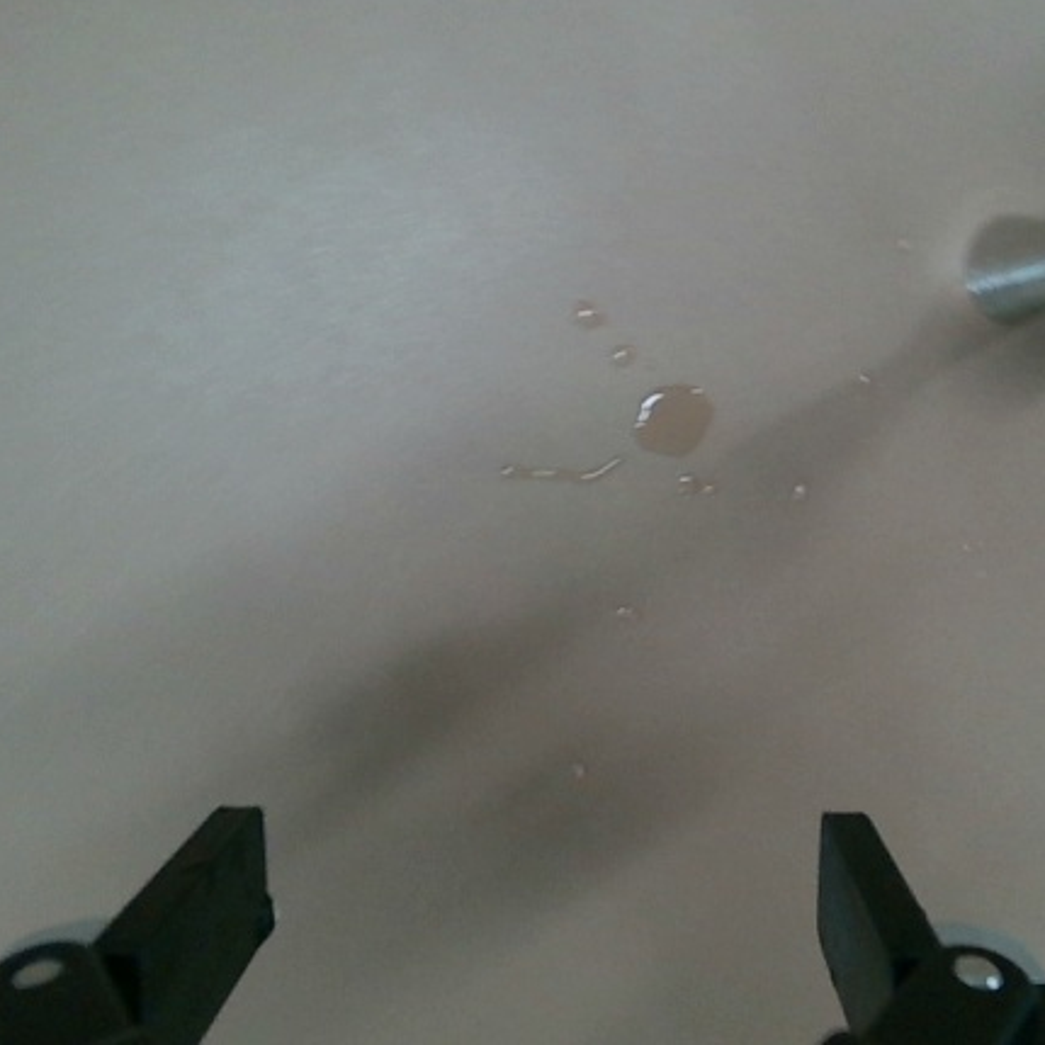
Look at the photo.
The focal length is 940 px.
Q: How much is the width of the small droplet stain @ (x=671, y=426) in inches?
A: 0.9 inches.
